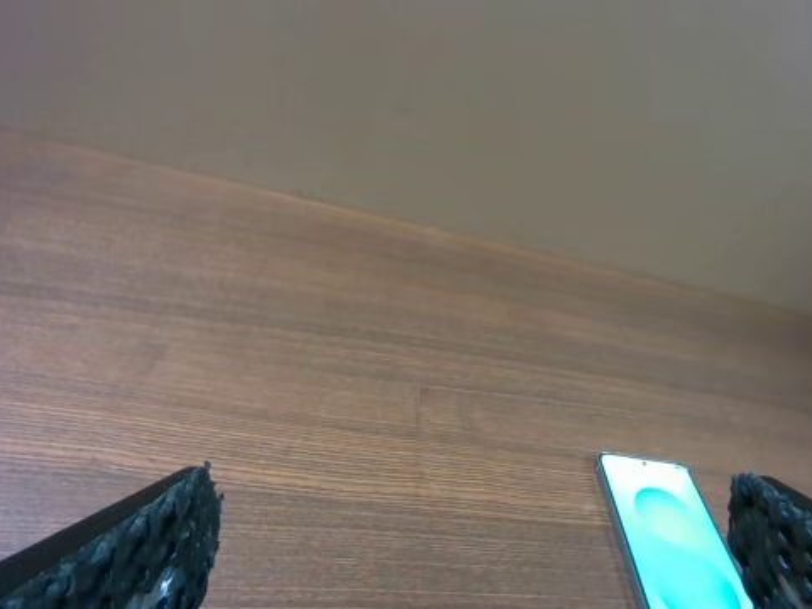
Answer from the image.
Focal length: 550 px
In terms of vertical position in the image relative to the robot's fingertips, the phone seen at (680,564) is further down.
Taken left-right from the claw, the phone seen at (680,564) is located 11 cm right.
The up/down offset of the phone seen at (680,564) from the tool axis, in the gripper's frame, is 20 cm down.
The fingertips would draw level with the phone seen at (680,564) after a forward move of 14 cm.
